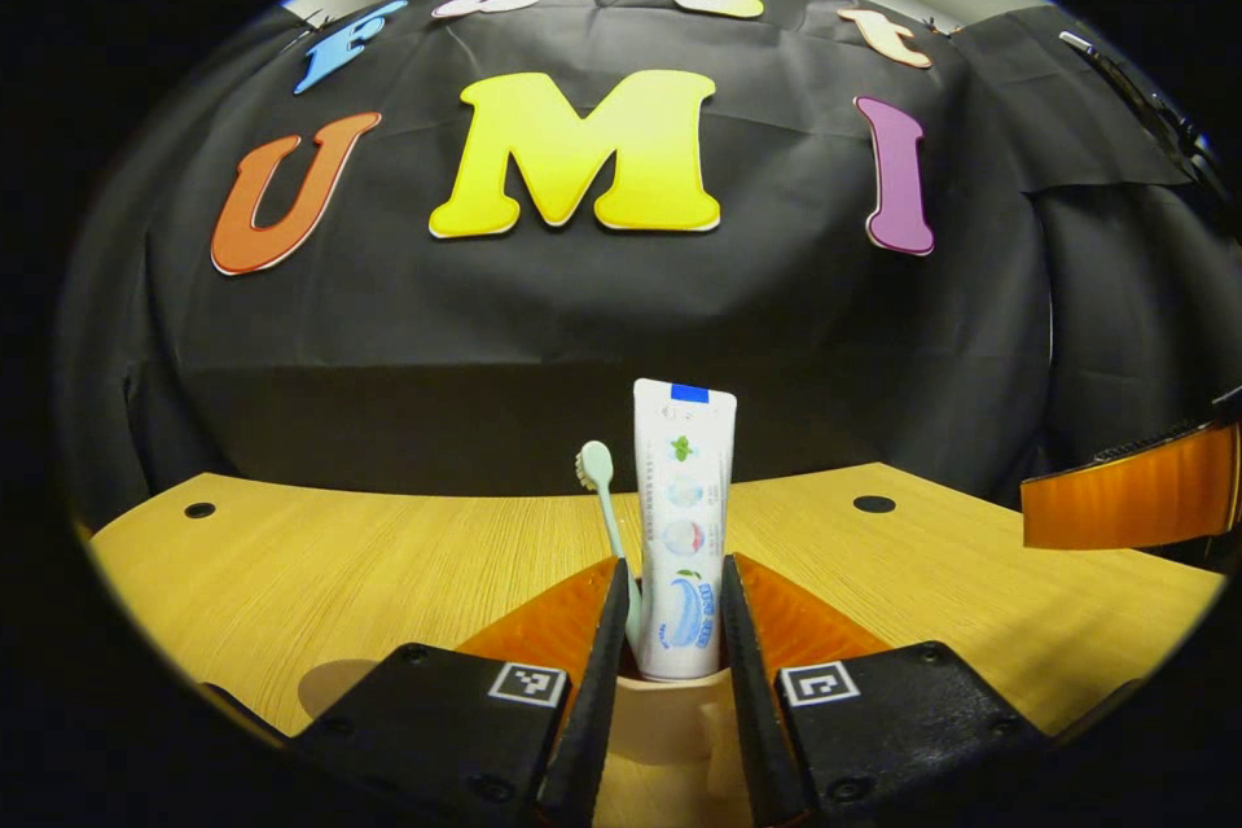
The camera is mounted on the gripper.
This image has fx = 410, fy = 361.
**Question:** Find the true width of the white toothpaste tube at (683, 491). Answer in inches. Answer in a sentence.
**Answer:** Edge to edge, the white toothpaste tube at (683, 491) spans 1.0 in.

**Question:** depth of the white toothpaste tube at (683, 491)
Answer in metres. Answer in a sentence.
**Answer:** From the lens, the white toothpaste tube at (683, 491) is about 0.124 m away.

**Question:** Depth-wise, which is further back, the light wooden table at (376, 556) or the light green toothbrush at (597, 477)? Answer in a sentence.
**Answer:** Of the two, the light wooden table at (376, 556) and the light green toothbrush at (597, 477), the farther is the light wooden table.

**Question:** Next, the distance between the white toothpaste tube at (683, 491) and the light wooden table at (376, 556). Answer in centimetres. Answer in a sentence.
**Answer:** The distance from the white toothpaste tube at (683, 491) to the light wooden table at (376, 556) is 30.6 cm.

